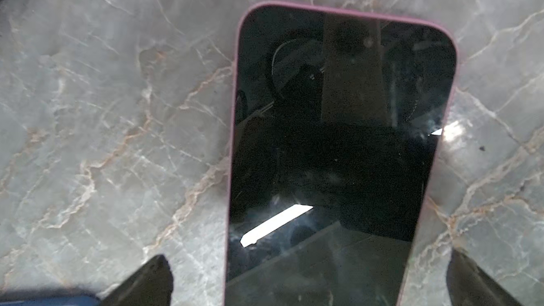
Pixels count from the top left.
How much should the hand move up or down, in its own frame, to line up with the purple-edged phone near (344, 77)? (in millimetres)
up by 54
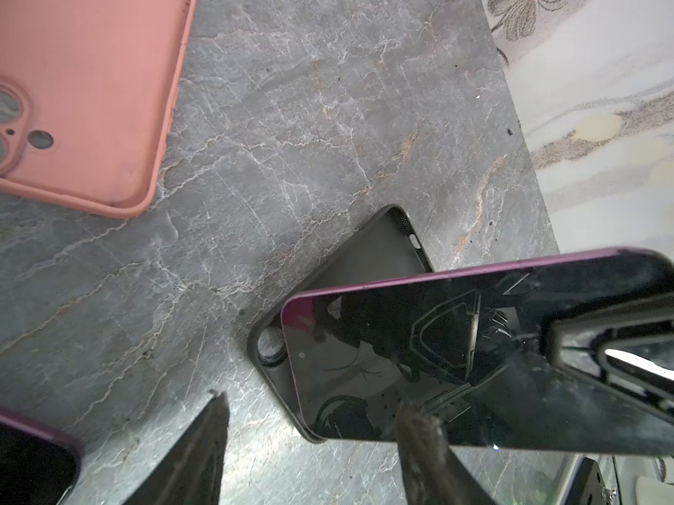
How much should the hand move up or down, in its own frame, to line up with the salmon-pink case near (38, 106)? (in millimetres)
up by 85
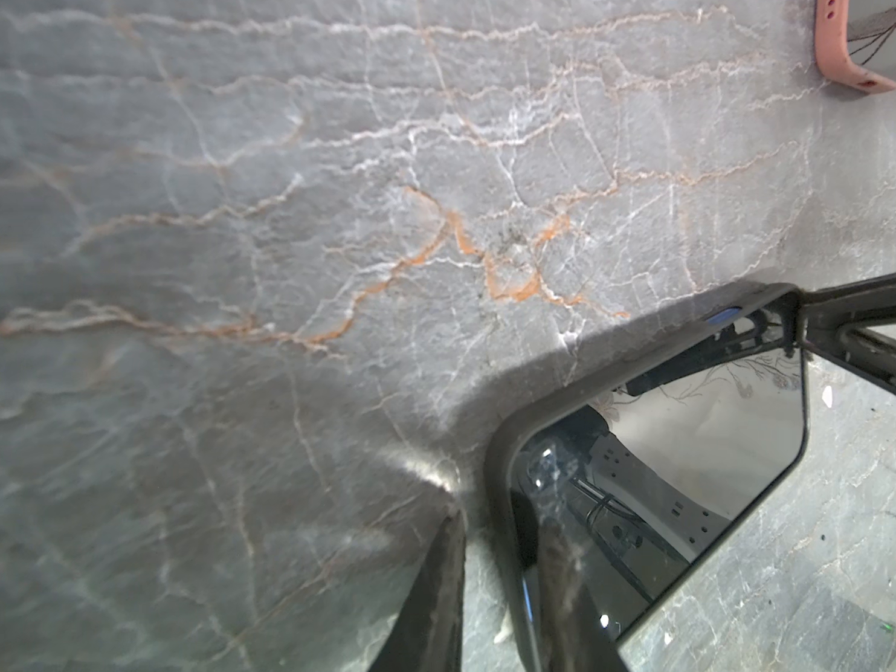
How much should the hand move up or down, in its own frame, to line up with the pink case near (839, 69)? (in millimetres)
up by 94
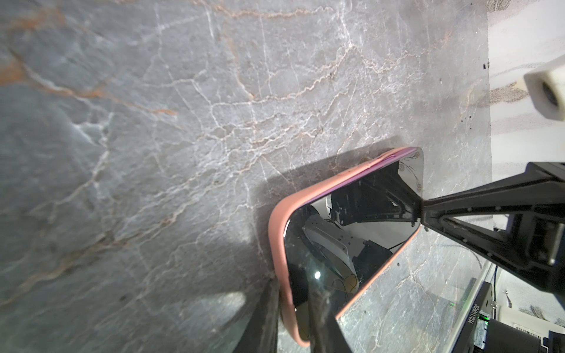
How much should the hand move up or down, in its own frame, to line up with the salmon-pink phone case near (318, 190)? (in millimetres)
up by 35
